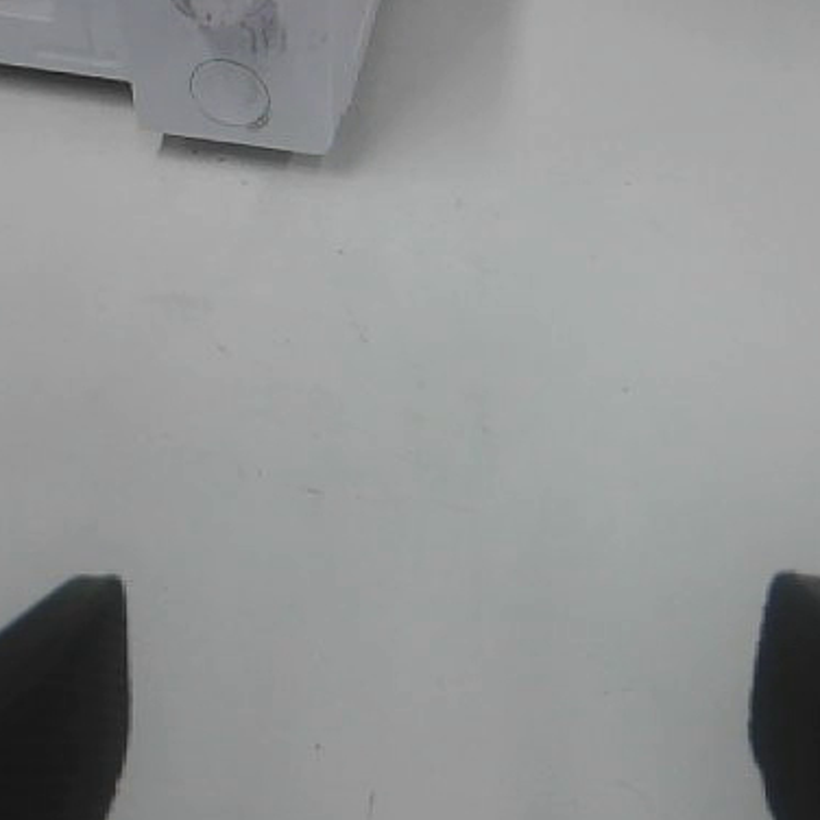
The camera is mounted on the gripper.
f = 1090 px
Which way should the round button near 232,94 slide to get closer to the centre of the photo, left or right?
right
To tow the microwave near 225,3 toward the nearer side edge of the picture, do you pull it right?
no
